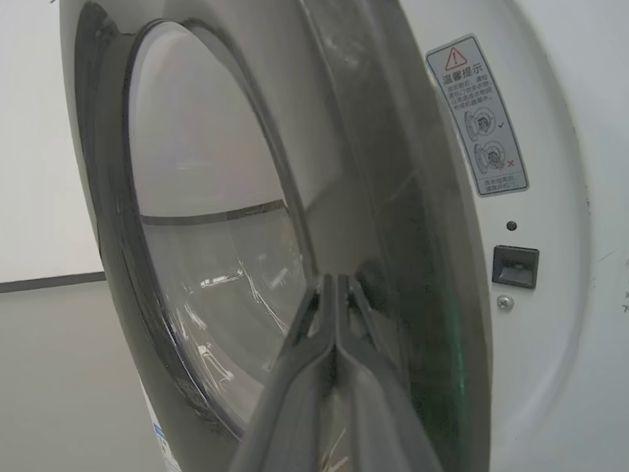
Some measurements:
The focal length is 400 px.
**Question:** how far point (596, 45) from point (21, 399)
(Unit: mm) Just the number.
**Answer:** 1074

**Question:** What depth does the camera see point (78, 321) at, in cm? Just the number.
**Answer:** 116.4

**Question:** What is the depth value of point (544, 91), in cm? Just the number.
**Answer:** 16.1

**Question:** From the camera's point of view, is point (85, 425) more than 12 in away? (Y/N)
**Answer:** Y

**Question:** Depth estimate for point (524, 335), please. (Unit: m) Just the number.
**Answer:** 0.205

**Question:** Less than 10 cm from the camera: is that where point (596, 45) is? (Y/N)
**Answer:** N

